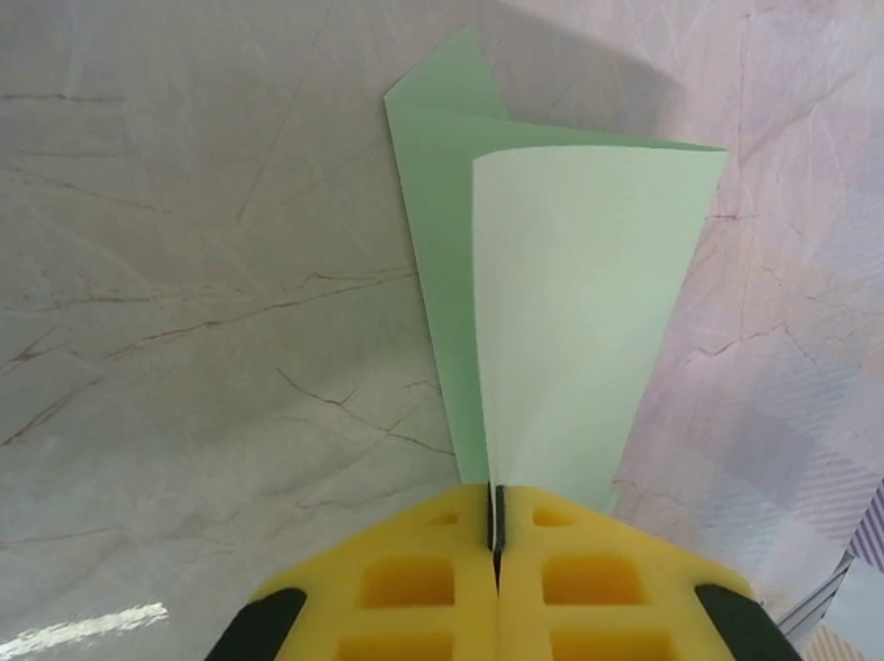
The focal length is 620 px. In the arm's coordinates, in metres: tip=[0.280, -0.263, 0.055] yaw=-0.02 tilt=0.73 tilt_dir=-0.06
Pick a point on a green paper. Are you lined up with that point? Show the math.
Green paper: at (446, 113)
Going straight down, the gripper lands at: (364, 405)
Offset right in the picture ≈ 0.020 m
Offset up in the picture ≈ 0.053 m
Picture right, in the arm's axes = (cos(yaw), sin(yaw)) = (cos(-0.02), sin(-0.02)) = (1.000, -0.020)
Picture up, in the arm's axes = (-sin(yaw), cos(yaw)) = (0.020, 1.000)
Move = offset right × picture right + offset up × picture up = 0.020 × (1.000, -0.020) + 0.053 × (0.020, 1.000) = (0.021, 0.053) m
Goal = tip + move = (0.280, -0.263) + (0.021, 0.053) = (0.301, -0.210) m
Length of the move = √(0.021² + 0.053²) = 0.057 m
Lined up (within 0.02 m)? 0.057 ≥ 0.02, so no
